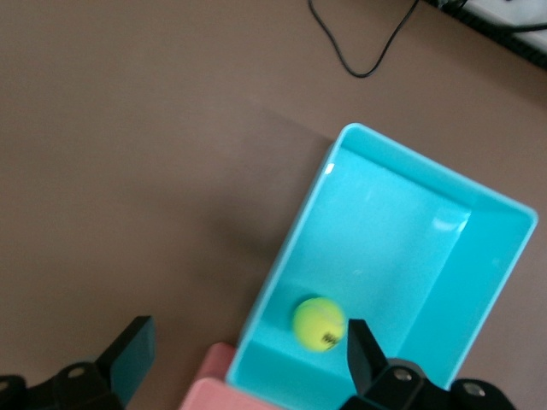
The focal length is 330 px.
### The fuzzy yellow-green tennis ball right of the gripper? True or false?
true

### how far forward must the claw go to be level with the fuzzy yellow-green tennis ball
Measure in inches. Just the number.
9

